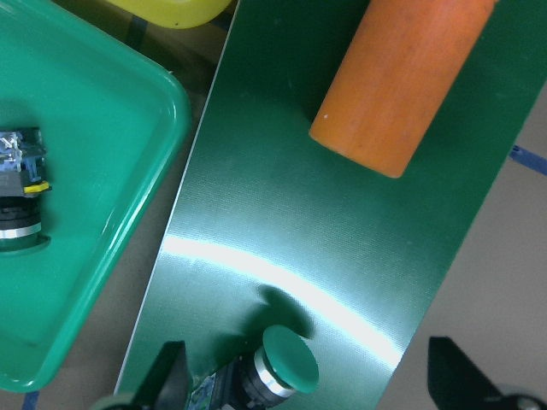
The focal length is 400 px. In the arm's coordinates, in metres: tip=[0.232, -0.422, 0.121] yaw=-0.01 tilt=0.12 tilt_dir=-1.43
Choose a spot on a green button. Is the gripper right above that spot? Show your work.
Green button: at (291, 359)
Where the gripper would land: (295, 287)
Gap right in the image ≈ -0.003 m
Gap up in the image ≈ -0.030 m
Image right, in the arm's axes = (cos(yaw), sin(yaw)) = (cos(-0.01), sin(-0.01)) = (1.000, -0.010)
Image up, in the arm's axes = (-sin(yaw), cos(yaw)) = (0.010, 1.000)
Move = gap right × image right + gap up × image up = -0.003 × (1.000, -0.010) + (-0.030) × (0.010, 1.000) = (-0.003, -0.030) m
New position = tip + move = (0.232, -0.422) + (-0.003, -0.030) = (0.229, -0.452) m
Length of the move = √((-0.003)² + (-0.030)²) = 0.030 m
Lined up (within 0.02 m)? 0.030 ≥ 0.02, so no
